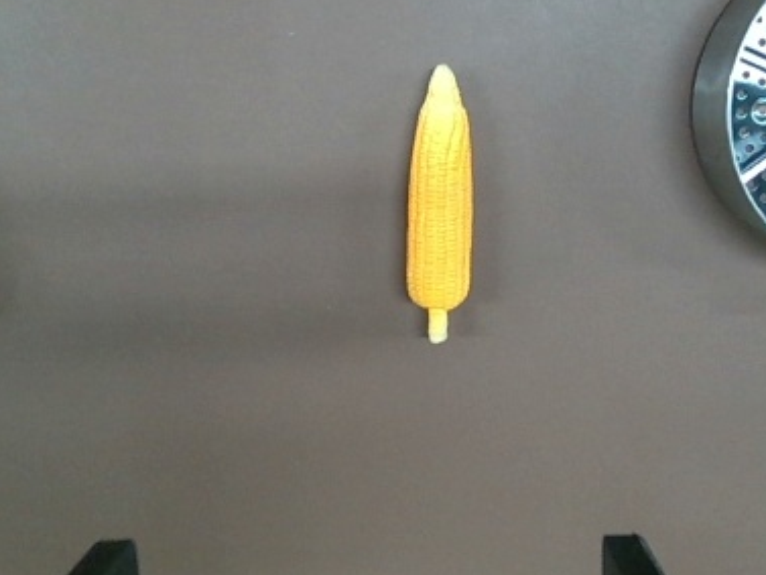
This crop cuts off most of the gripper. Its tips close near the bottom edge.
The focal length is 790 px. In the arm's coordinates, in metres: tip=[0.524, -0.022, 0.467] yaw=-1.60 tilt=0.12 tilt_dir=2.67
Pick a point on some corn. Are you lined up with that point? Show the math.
Corn: at (441, 189)
Where the gripper would land: (433, 218)
Offset right in the picture ≈ 0.005 m
Offset up in the picture ≈ 0.021 m
Picture right, in the arm's axes = (cos(yaw), sin(yaw)) = (cos(-1.60), sin(-1.60)) = (-0.029, -1.000)
Picture up, in the arm's axes = (-sin(yaw), cos(yaw)) = (1.000, -0.029)
Move = offset right × picture right + offset up × picture up = 0.005 × (-0.029, -1.000) + 0.021 × (1.000, -0.029) = (0.021, -0.006) m
Goal = tip + move = (0.524, -0.022) + (0.021, -0.006) = (0.545, -0.028) m
Distance to move = √(0.021² + (-0.006)²) = 0.022 m
Lined up (within 0.02 m)? 0.022 ≥ 0.02, so no
